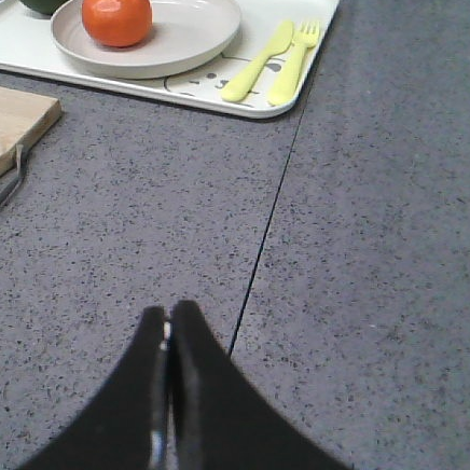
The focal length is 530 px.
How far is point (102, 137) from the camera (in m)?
0.453
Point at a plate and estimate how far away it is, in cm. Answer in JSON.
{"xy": [197, 17], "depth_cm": 59.7}
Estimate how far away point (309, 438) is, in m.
0.265
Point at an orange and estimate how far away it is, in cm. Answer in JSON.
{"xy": [116, 7], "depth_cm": 51.4}
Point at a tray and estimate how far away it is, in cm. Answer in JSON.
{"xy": [9, 38], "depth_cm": 58.6}
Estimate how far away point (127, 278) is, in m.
0.343
